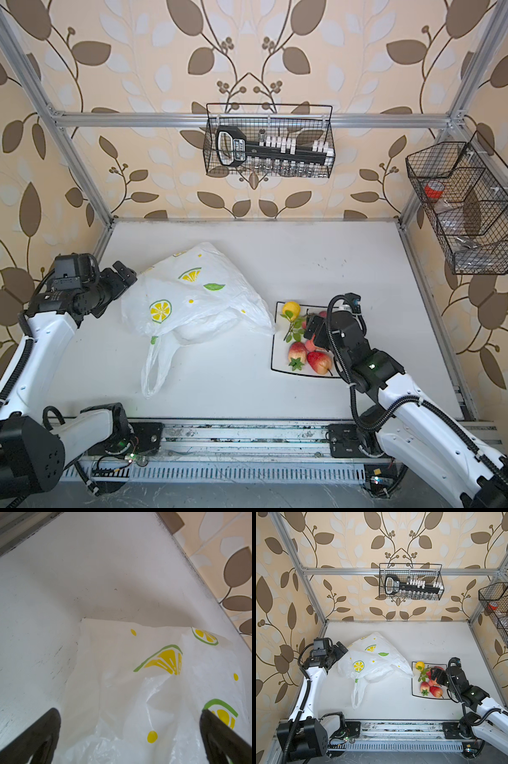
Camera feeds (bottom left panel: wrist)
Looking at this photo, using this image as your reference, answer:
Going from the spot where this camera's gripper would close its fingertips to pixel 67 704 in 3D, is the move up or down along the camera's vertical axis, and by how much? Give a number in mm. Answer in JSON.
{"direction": "down", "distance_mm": 50}

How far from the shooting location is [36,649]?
229 millimetres

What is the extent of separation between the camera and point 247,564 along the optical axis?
37.0cm

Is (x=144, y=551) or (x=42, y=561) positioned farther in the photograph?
(x=144, y=551)

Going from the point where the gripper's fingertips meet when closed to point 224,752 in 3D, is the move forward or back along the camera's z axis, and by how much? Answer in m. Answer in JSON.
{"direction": "back", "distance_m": 0.025}

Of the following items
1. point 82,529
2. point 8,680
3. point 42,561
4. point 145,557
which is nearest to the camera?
point 8,680

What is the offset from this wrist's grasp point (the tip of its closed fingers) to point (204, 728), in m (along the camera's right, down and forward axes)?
(0.047, 0.002, -0.008)

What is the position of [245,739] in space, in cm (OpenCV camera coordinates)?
(17.2, 13.6, 19.4)

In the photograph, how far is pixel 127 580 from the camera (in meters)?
0.316

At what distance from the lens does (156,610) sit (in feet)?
1.134

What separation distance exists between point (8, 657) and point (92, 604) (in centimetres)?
15.5

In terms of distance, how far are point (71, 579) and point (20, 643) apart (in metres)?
0.134

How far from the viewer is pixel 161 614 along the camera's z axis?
1.154 ft

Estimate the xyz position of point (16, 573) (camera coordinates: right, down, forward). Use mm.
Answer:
(-174, -97, 228)

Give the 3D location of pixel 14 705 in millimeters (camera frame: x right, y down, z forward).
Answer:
(-163, 93, 210)

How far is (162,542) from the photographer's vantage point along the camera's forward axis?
14.88 inches

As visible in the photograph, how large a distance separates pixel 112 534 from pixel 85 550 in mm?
79

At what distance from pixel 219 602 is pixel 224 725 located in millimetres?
535

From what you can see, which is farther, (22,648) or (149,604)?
(149,604)

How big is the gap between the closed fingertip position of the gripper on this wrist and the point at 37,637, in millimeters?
206

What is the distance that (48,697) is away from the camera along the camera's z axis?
23.0 cm

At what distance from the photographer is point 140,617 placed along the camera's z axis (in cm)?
32.3

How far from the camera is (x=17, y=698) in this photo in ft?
0.698

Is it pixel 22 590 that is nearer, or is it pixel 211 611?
pixel 22 590

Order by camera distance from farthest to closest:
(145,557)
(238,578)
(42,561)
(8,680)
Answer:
(238,578) > (145,557) > (42,561) > (8,680)

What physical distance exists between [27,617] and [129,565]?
229 millimetres

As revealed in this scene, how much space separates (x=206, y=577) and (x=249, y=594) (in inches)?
5.39
